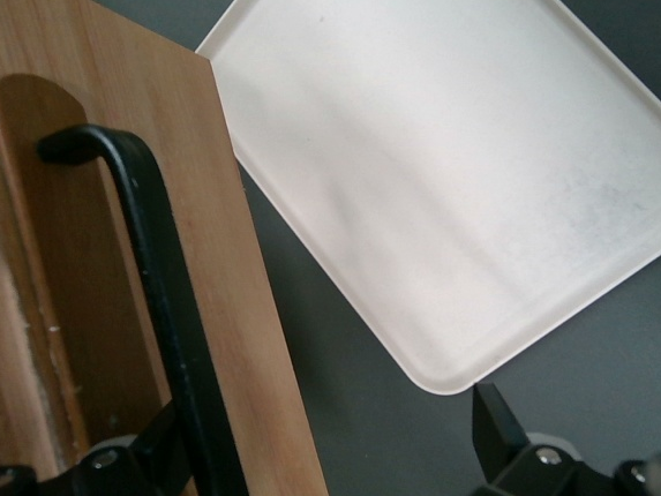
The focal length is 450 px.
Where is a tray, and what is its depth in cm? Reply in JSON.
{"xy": [477, 170], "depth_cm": 34.3}
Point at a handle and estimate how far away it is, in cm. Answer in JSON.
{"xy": [76, 145], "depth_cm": 12.7}
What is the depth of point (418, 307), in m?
0.369
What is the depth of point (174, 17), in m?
0.423
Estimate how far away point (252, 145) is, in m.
0.407
